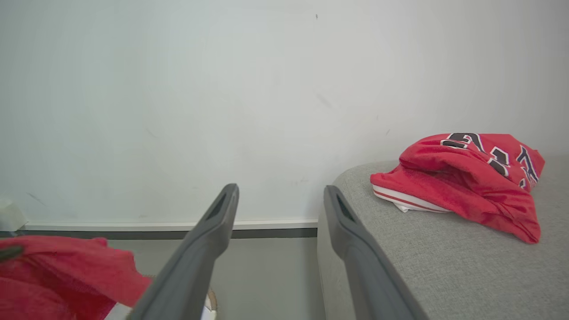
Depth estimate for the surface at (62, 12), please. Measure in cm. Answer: In camera coordinates, the surface at (62, 12) has a depth of 40.5 centimetres.
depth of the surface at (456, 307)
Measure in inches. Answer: The camera is separated from the surface at (456, 307) by 7.2 inches.
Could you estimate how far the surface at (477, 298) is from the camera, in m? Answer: The z-distance from the camera to the surface at (477, 298) is 0.183 metres.
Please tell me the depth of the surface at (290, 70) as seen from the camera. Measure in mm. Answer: In this image, the depth of the surface at (290, 70) is roughly 463 millimetres.
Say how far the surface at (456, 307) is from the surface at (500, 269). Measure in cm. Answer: In the real scene, the surface at (456, 307) and the surface at (500, 269) are separated by 6.4 centimetres, point to point.
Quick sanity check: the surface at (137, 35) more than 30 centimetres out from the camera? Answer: yep
